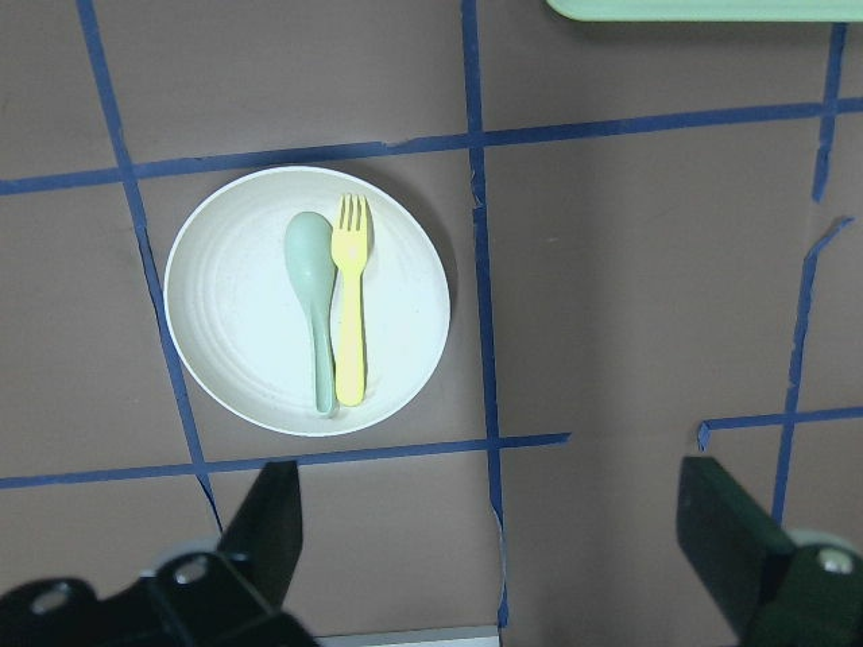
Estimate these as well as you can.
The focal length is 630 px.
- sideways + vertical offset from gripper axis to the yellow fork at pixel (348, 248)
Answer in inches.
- The gripper should go 3.2 inches to the left and 1.2 inches up.
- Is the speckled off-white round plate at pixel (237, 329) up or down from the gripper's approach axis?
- The gripper should go down.
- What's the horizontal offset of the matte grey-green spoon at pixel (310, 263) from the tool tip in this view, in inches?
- Looks like 4.3 inches to the left.
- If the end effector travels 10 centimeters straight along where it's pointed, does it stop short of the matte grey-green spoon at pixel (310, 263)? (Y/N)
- Y
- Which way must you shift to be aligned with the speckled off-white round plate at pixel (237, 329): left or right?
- Confirmed: left.
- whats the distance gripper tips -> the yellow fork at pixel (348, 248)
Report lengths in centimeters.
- 29.4 centimeters in a straight line.
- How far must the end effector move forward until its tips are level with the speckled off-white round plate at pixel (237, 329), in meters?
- That'd be 0.304 meters.
